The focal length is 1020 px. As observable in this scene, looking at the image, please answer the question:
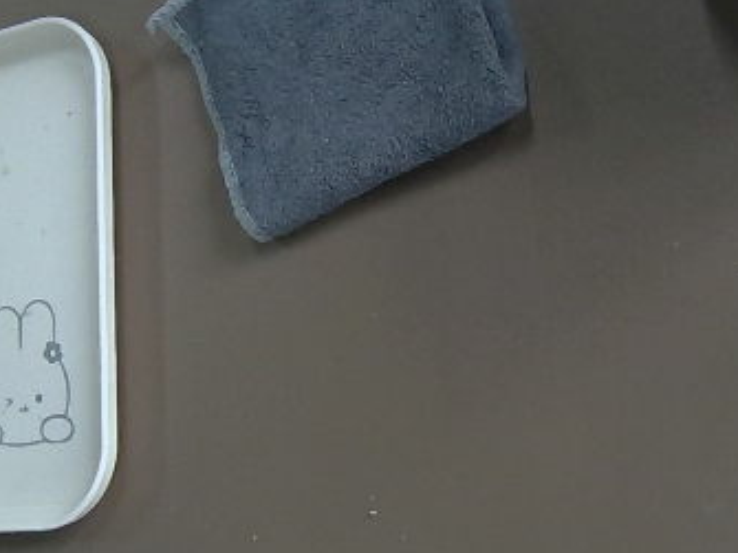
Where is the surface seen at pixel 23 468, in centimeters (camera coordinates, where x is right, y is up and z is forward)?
(-14.9, -8.4, 45.8)

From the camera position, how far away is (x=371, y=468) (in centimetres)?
37.6

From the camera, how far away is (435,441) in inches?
14.34

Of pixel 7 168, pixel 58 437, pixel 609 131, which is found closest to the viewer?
pixel 609 131

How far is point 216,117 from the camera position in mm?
422

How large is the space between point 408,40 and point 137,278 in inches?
6.08

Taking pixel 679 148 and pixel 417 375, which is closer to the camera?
pixel 679 148

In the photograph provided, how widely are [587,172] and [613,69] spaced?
1.46 inches

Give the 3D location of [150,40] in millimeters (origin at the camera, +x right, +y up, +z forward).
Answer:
(-92, 100, 457)

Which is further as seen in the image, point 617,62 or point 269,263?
point 269,263

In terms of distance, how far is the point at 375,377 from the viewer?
0.380 meters

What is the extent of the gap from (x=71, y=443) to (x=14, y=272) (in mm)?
85

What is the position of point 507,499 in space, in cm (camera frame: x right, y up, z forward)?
(4.8, -7.7, 34.7)

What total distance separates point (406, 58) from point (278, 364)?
0.126 m

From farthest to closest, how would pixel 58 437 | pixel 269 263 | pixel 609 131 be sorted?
pixel 58 437 > pixel 269 263 > pixel 609 131

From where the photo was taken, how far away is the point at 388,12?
387 millimetres

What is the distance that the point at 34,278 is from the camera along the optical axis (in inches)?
18.49

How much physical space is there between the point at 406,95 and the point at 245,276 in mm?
99

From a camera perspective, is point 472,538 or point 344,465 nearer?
point 472,538

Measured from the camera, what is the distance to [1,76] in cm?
49.8

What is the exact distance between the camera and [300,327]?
0.400 metres

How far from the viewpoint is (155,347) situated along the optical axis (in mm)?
433

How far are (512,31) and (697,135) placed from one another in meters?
0.078
